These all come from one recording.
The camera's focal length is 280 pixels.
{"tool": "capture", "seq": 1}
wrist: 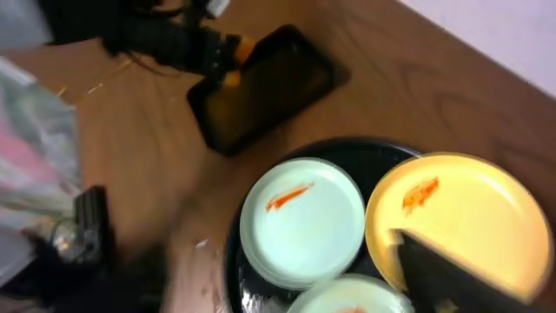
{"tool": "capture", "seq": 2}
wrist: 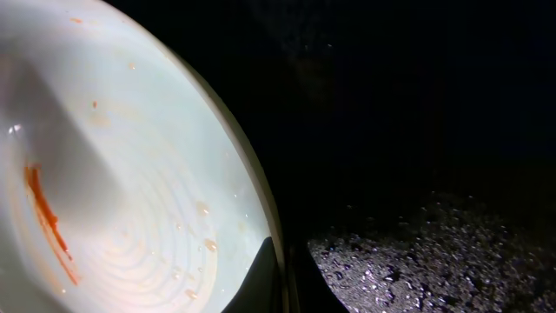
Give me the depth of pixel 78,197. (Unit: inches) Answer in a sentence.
The z-distance from the camera to pixel 78,197 is 5.0 inches.
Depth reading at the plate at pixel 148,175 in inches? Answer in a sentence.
Measured from the camera, the plate at pixel 148,175 is 4.4 inches away.
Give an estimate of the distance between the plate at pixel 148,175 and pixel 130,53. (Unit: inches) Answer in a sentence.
The distance from the plate at pixel 148,175 to pixel 130,53 is 1.8 inches.
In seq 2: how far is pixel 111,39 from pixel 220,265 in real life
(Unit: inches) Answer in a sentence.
Measured in 3D, the distance from pixel 220,265 to pixel 111,39 is 3.7 inches.
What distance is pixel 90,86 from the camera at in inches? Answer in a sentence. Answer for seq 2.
Along the camera's viewing axis, pixel 90,86 is 4.3 inches out.
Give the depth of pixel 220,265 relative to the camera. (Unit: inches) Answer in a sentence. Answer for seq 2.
Seen from the camera, pixel 220,265 lies at a depth of 4.3 inches.
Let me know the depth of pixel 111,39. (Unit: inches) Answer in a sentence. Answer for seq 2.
The depth of pixel 111,39 is 4.0 inches.
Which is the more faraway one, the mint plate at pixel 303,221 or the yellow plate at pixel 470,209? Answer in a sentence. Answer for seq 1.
Given the mint plate at pixel 303,221 and the yellow plate at pixel 470,209, the farther one from the lens is the mint plate.
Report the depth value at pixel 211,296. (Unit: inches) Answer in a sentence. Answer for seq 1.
The range from the camera to pixel 211,296 is 16.8 inches.
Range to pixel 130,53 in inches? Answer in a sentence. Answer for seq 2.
Pixel 130,53 sits 4.0 inches from the camera.
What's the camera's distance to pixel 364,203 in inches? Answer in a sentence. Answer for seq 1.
From where the picture was taken, pixel 364,203 is about 15.8 inches away.
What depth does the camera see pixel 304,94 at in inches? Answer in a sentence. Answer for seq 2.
The camera is separated from pixel 304,94 by 3.7 inches.
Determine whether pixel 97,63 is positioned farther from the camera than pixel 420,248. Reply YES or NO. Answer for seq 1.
YES.
